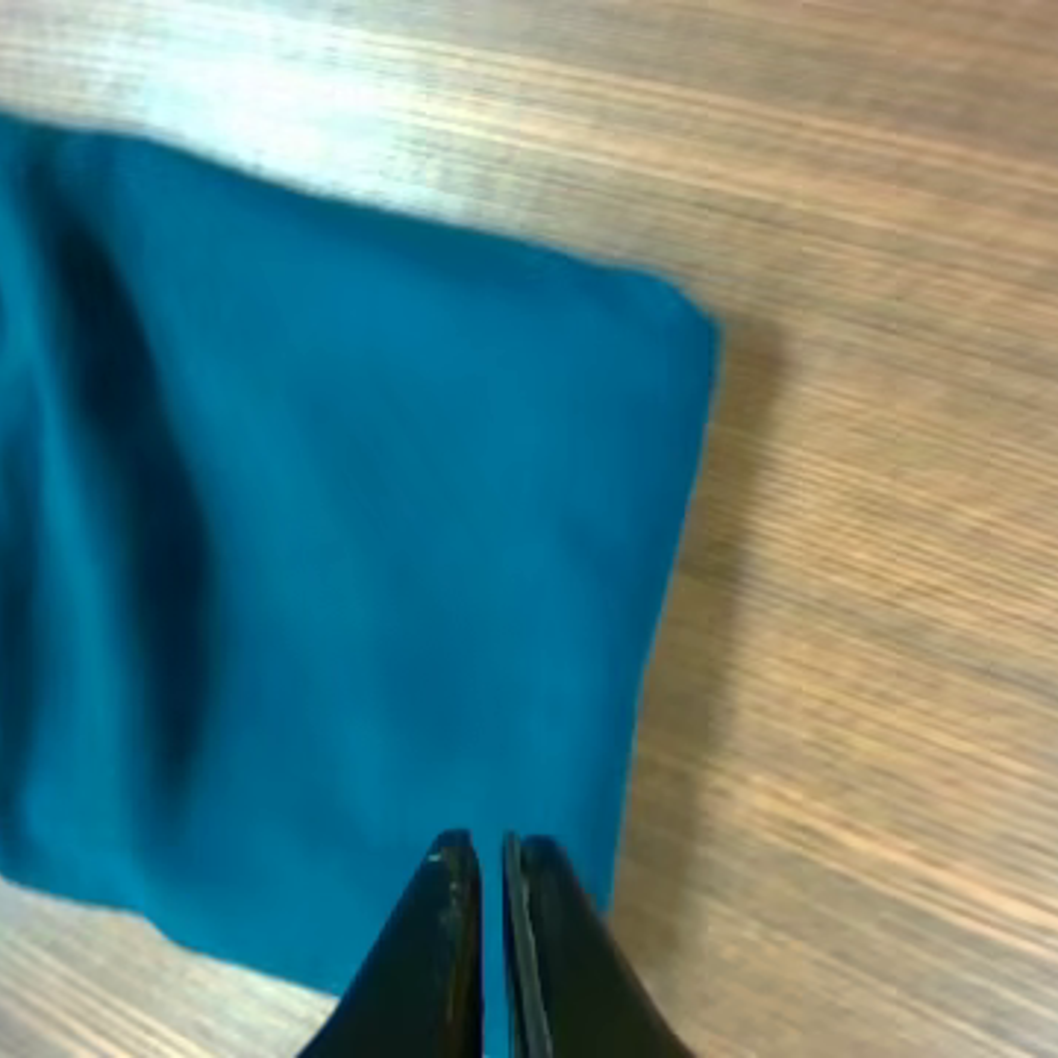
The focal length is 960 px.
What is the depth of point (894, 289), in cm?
19.6
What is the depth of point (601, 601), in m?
0.22
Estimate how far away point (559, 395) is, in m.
0.21
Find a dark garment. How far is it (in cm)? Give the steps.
Location: (139, 468)
Edges: (11, 875), (163, 147)
Apparent size = sqrt((163 - 11)^2 + (875 - 147)^2) = 744 px
Real size ≈ 21.0 cm
Distance = focal length * real size / apparent size = 960 * 21.0 / 744 = 27.1 cm
